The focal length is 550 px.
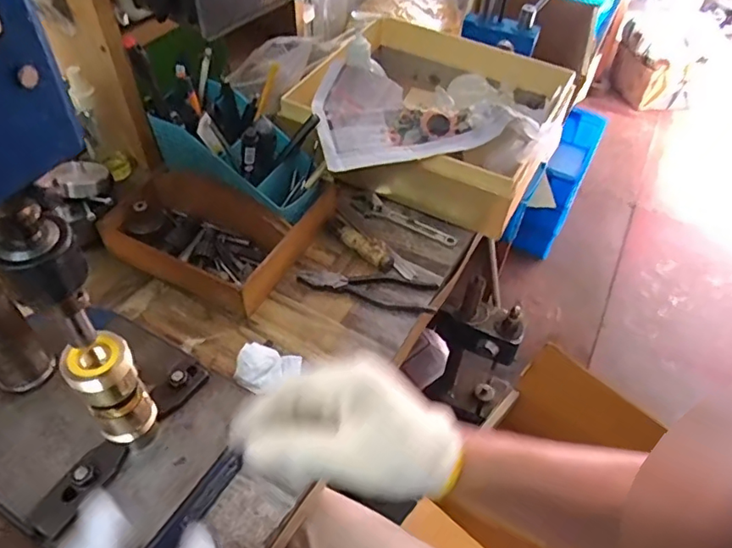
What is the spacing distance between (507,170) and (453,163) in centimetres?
6.2

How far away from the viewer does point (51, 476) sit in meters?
0.41

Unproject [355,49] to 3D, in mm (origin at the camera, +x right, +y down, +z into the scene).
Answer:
(-13, -282, 694)

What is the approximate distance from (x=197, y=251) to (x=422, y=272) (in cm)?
25.4

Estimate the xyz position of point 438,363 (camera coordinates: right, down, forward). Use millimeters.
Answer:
(171, 212, 1274)

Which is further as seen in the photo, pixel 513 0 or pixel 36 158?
pixel 513 0

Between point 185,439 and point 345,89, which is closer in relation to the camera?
point 185,439

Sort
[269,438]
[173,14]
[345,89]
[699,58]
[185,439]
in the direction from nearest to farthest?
[269,438], [185,439], [173,14], [345,89], [699,58]

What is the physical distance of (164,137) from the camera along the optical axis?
0.60 meters

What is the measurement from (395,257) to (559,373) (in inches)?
13.21

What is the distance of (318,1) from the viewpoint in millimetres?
1422

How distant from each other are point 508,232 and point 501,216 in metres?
0.48

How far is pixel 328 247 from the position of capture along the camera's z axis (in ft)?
2.15

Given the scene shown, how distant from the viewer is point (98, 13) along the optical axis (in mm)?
570

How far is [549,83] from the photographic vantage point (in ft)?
2.58

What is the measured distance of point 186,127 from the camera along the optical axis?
0.58 metres

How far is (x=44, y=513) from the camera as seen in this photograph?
1.271 ft

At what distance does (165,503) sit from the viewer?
0.41 m

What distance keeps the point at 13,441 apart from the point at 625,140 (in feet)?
6.63

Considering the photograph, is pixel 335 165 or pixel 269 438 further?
pixel 335 165

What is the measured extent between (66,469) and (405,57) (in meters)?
0.73

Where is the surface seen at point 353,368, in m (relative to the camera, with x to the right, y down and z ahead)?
(-0.008, 0.063, 0.362)

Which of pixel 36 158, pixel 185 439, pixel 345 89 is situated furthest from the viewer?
pixel 345 89
